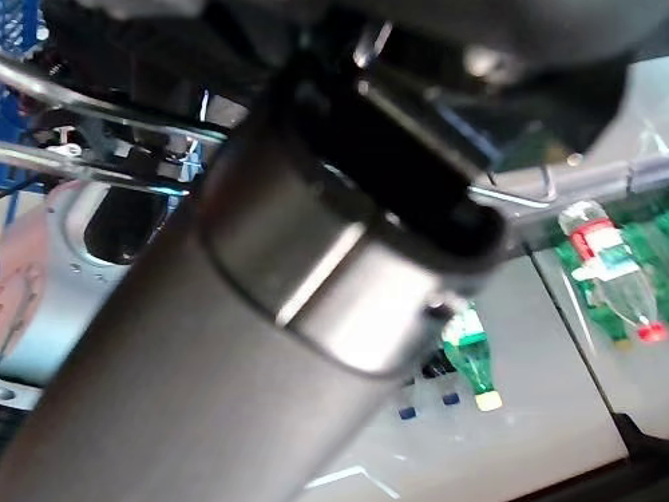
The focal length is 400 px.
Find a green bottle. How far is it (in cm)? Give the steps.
Pixel: (466, 340)
Opposite edges: (456, 367), (489, 353)
Size in the image = √((489 - 456)² + (367 - 353)²) = 36 px
Physical size ≈ 4.7 cm
Depth = focal length · physical size / size in the image = 400 · 4.7 / 36 = 52.2 cm
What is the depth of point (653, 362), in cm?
75.0
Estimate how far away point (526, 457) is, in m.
0.69
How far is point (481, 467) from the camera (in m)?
0.68
